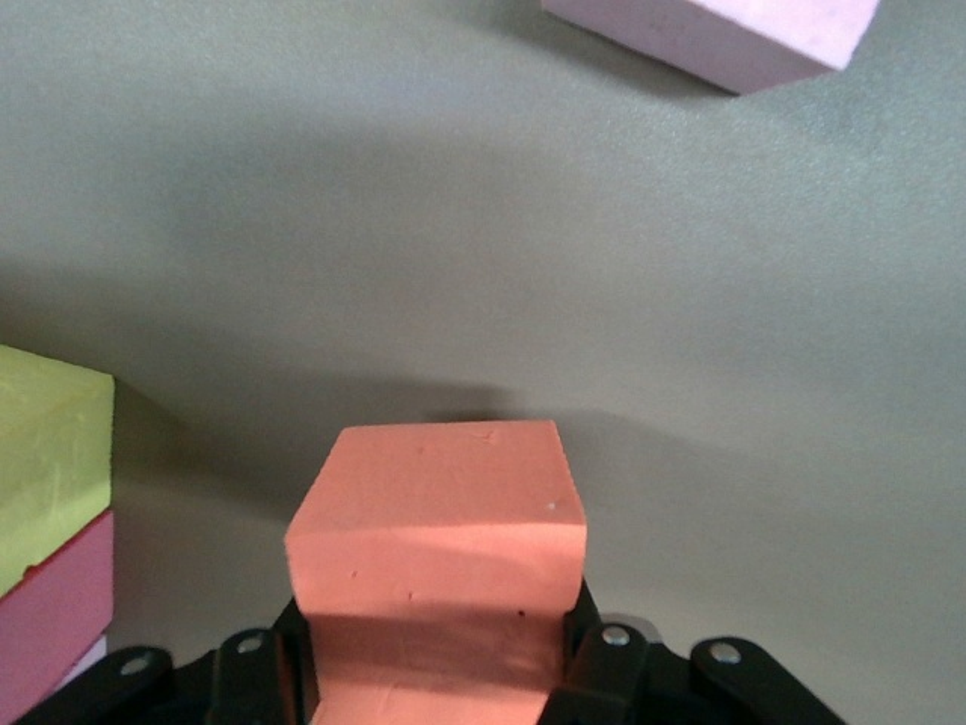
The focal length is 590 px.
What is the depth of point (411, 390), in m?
0.205
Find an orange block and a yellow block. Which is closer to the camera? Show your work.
Orange block: pixel (438, 535), depth ≈ 11.4 cm
Yellow block: pixel (55, 404), depth ≈ 18.5 cm
Depths: 11.4 < 18.5
Closer to the camera: orange block
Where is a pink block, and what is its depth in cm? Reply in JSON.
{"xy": [58, 610], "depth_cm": 21.6}
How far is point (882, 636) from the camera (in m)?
0.226
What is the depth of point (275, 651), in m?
0.110
